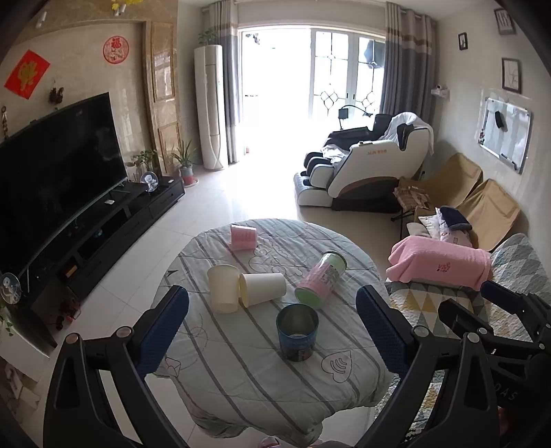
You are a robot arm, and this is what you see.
<question>Let me know the depth of the pink cup near (243,237). Give it in m. Just the number.</question>
<answer>0.544</answer>
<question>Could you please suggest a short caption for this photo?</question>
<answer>Cups on a living room table</answer>
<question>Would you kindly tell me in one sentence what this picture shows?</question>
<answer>It shows a bright living room seen from above a cloth-covered table holding several cups and other cylindrical items, with black gripper parts at the edges of the view.</answer>
<question>what is distance of the round table near (241,396) to the camera
Give it in m. Just the number.</question>
<answer>0.278</answer>
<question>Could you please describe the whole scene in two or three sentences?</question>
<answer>A table with a grey patterned cover stands in a living room, with white, pink and dark cylindrical items on it and black gripper parts reaching in from the sides. A large television sits over a black cabinet on the left, while a white and black massage chair and a seat with a pink folded cloth are on the right. Bright light comes in through the glass doors at the back, which have grey curtains on either side.</answer>
